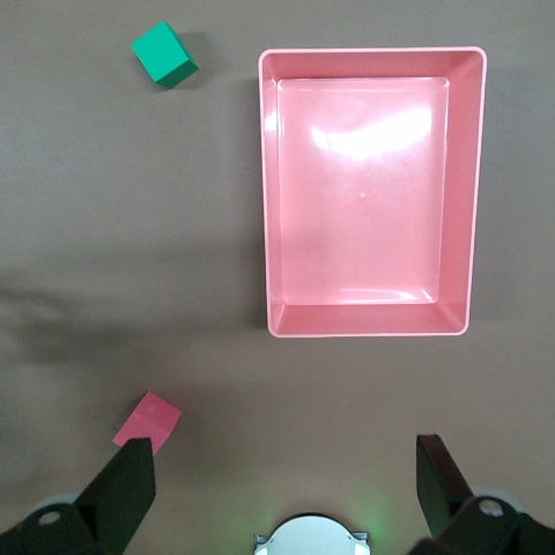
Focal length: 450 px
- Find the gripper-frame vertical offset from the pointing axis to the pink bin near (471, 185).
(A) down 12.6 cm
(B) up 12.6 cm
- B
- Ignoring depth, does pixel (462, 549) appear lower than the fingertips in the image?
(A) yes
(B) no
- A
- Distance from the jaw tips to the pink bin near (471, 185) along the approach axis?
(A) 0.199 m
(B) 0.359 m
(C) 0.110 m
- B
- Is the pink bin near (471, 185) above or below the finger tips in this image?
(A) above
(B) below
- A
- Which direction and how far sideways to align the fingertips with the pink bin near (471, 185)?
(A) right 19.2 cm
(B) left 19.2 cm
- A
